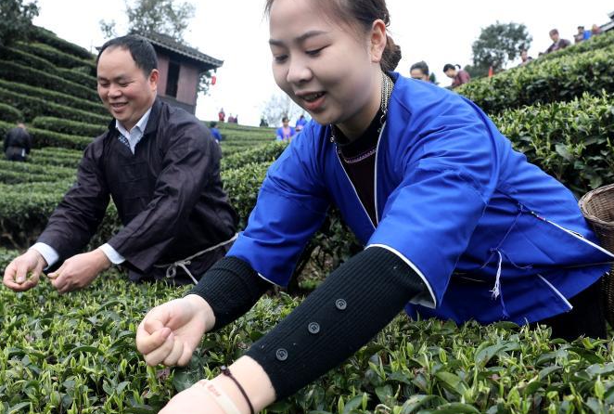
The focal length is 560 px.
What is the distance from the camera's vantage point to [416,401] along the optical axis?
1181 mm

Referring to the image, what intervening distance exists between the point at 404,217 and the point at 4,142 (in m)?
21.0

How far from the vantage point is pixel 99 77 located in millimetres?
3281

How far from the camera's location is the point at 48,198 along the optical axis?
8360mm

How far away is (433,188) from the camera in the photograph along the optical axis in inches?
57.4

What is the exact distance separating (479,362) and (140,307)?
1545mm

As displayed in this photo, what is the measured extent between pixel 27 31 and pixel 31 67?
6.03 ft

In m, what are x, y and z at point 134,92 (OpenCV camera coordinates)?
(-1.00, -0.66, 3.24)

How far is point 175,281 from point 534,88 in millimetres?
4852

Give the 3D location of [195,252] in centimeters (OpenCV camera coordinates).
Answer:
(-69, 28, 348)

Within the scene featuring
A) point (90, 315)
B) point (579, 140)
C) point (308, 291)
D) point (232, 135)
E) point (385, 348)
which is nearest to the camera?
point (385, 348)

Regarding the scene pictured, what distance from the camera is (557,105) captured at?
4.19m

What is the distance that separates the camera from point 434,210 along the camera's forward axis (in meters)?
1.42

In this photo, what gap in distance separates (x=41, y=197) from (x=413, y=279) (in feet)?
27.3

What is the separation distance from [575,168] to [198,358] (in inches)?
108

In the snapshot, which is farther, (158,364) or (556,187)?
(556,187)

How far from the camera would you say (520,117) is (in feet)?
13.8

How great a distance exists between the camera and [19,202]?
27.7 feet

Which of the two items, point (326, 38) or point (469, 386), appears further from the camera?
point (326, 38)

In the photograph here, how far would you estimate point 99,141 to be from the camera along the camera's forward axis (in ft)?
11.5

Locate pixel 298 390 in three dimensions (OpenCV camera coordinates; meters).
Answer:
(-0.02, 0.42, 1.28)

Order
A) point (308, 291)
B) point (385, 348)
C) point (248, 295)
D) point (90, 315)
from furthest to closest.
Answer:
point (308, 291) → point (90, 315) → point (248, 295) → point (385, 348)

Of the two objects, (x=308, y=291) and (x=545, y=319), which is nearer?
(x=545, y=319)
